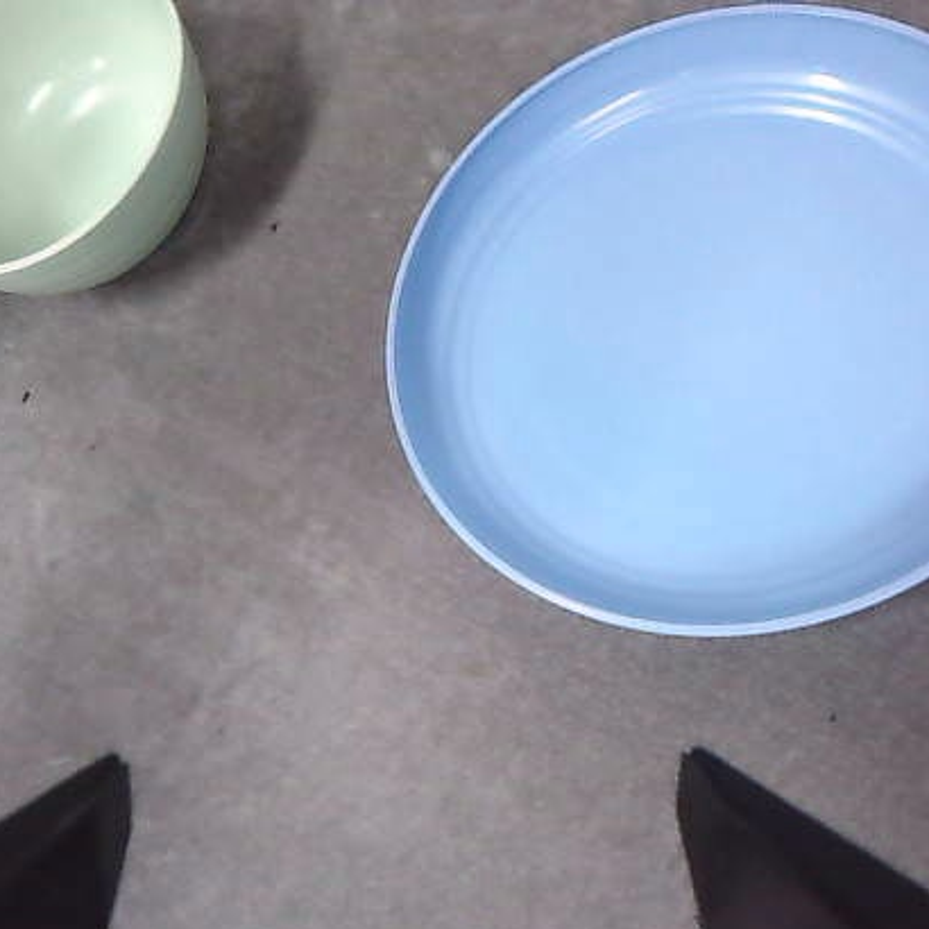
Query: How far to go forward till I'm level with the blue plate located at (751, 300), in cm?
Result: 22.4 cm
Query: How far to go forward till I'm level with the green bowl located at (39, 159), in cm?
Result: 36.3 cm
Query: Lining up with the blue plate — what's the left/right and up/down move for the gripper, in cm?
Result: 10.9 cm right, 2.6 cm up
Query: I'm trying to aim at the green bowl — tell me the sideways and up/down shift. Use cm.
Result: 15.5 cm left, 6.5 cm up
